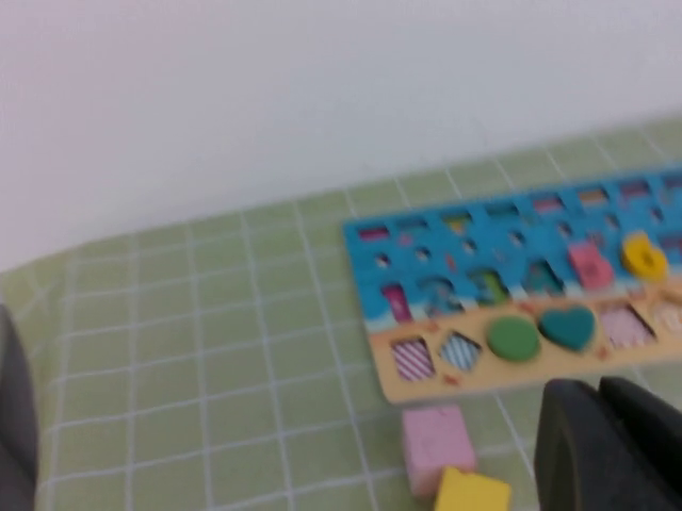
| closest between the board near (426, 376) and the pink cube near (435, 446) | The pink cube. |
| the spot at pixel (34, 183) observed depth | 55 centimetres. |
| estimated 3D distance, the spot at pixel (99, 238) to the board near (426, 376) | 32 centimetres. |
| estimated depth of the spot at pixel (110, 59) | 49 centimetres. |
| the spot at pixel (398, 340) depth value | 46 centimetres. |
